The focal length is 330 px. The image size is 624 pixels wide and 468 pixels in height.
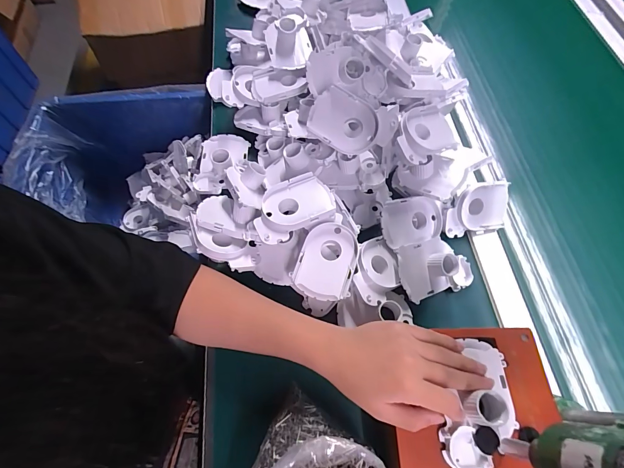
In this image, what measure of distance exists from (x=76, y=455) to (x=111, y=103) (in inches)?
27.80

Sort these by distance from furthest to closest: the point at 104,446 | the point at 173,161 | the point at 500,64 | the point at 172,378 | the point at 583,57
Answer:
the point at 500,64 → the point at 583,57 → the point at 173,161 → the point at 172,378 → the point at 104,446

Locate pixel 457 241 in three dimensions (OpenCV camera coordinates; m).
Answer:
(0.196, 0.009, 0.443)

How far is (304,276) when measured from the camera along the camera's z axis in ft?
1.213

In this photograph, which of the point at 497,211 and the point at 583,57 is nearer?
the point at 497,211

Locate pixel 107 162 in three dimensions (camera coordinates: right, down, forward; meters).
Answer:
(-0.483, -0.169, 0.762)

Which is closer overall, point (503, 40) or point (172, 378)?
point (172, 378)

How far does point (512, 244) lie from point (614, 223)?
1.069 meters

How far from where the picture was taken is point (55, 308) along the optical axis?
0.642ft

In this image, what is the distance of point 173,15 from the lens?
1033mm

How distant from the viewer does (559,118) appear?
114.7cm

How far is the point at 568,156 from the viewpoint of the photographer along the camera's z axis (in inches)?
47.61

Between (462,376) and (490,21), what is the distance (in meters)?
1.203

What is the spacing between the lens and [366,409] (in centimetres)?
28.7

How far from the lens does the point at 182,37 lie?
3.478 ft

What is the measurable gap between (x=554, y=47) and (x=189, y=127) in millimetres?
1112

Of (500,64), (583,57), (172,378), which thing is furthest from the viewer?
(500,64)

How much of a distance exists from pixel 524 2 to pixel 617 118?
1.566ft

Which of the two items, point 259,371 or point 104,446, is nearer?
point 104,446

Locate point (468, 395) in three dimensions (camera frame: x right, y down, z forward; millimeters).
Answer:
(138, 143, 294)

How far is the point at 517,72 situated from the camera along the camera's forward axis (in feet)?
3.648

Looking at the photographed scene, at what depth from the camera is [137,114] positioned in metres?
0.731

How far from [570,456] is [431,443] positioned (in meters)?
0.127
